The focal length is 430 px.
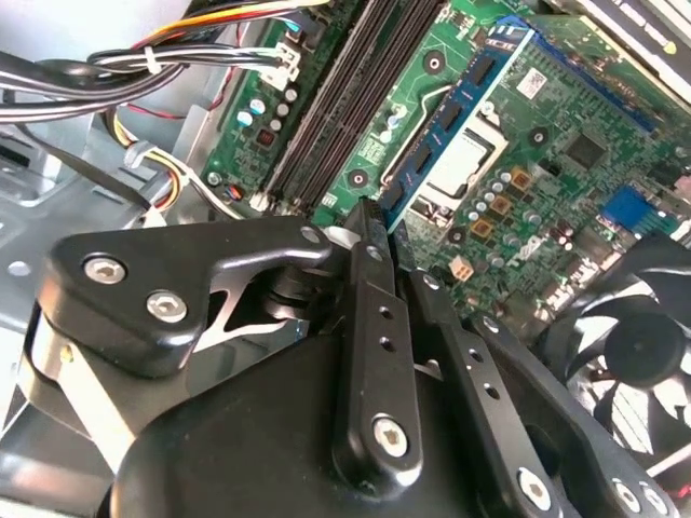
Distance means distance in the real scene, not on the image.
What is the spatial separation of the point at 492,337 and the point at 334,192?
162mm

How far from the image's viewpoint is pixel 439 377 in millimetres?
94

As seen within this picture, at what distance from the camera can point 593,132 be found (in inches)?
9.50

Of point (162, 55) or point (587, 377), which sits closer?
point (162, 55)

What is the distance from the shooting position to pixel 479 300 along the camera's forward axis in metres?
0.300

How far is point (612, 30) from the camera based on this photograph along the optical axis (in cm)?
15.3

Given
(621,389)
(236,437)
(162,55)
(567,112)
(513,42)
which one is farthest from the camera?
(567,112)

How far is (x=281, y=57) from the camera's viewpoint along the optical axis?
0.196m

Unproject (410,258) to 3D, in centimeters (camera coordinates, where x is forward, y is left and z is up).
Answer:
(14.1, -2.2, -0.1)

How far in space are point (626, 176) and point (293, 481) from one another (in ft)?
0.905

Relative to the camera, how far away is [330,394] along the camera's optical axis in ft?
0.256

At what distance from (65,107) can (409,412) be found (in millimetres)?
174

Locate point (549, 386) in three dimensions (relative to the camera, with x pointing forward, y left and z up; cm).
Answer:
(10.2, -4.9, -3.2)

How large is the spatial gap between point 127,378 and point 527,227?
0.839 ft

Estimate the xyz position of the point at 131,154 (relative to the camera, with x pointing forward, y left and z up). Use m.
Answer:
(0.212, 0.106, 0.050)

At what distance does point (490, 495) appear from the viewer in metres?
0.066

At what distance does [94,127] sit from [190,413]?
222 millimetres

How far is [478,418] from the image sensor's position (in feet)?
0.253

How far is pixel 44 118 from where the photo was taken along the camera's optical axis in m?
0.165

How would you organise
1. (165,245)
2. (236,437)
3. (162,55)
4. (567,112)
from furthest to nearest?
(567,112), (162,55), (165,245), (236,437)

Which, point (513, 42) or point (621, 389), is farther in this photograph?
point (621, 389)

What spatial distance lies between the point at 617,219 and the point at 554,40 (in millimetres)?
125

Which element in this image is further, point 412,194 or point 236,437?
point 412,194
